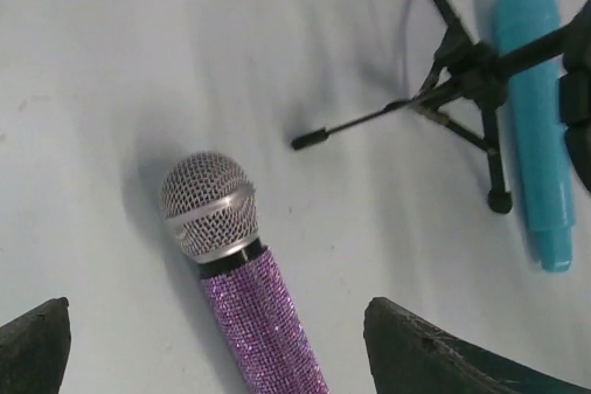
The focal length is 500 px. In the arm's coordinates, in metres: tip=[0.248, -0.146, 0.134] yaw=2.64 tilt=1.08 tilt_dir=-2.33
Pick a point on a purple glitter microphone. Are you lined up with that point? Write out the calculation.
Purple glitter microphone: pixel (209, 206)
Spot straight below the gripper: (117, 318)
Gap right in the image ≈ 0.031 m
Gap up in the image ≈ 0.051 m
Image right, in the arm's axes = (cos(yaw), sin(yaw)) = (cos(2.64), sin(2.64)) = (-0.877, 0.481)
Image up, in the arm's axes = (-sin(yaw), cos(yaw)) = (-0.481, -0.877)
Move = gap right × image right + gap up × image up = 0.031 × (-0.877, 0.481) + 0.051 × (-0.481, -0.877) = (-0.052, -0.030) m
Target = tip + move = (0.248, -0.146) + (-0.052, -0.030) = (0.196, -0.176) m
Distance to move = √((-0.052)² + (-0.030)²) = 0.060 m
Lined up (within 0.02 m)? 0.060 ≥ 0.02, so no
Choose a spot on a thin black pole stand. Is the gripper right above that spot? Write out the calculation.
Thin black pole stand: pixel (481, 71)
Spot straight below the gripper: (117, 318)
Gap right in the image ≈ 0.199 m
Gap up in the image ≈ 0.146 m
Image right, in the arm's axes = (cos(yaw), sin(yaw)) = (cos(2.64), sin(2.64)) = (-0.877, 0.481)
Image up, in the arm's axes = (-sin(yaw), cos(yaw)) = (-0.481, -0.877)
Move = gap right × image right + gap up × image up = 0.199 × (-0.877, 0.481) + 0.146 × (-0.481, -0.877) = (-0.245, -0.032) m
Target = tip + move = (0.248, -0.146) + (-0.245, -0.032) = (0.003, -0.178) m
Distance to move = √((-0.245)² + (-0.032)²) = 0.247 m
Lined up (within 0.02 m)? 0.247 ≥ 0.02, so no
